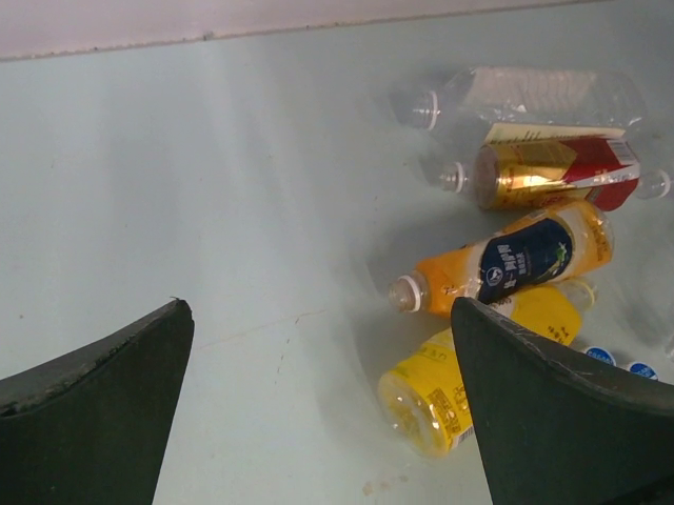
the dark-blue label seen at 527,255 lateral side vs the fingertips: right
the yellow bottle seen at 555,244 along-axis distance ahead of gripper: 7 inches
required lateral move for the yellow bottle seen at 555,244: right
